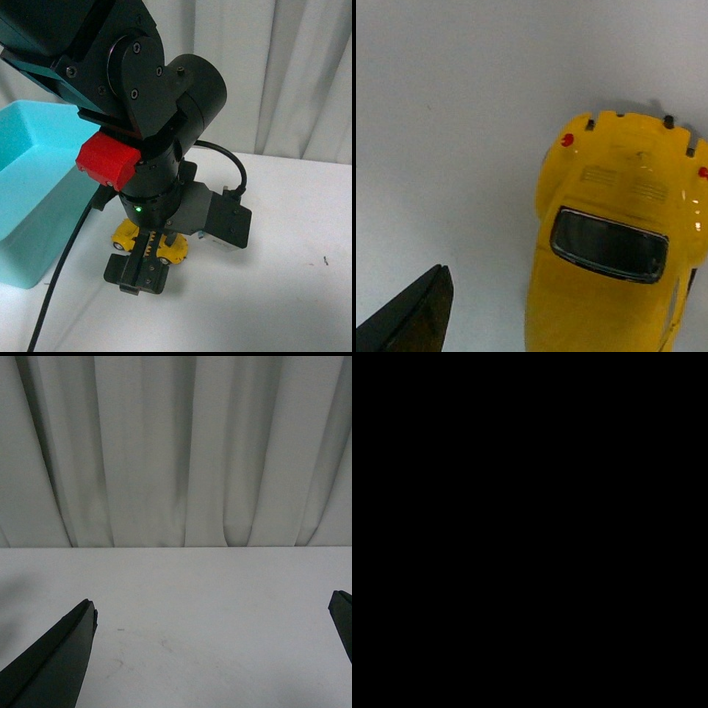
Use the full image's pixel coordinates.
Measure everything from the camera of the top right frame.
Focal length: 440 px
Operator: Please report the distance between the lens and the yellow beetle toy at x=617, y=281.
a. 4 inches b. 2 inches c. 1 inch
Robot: a.
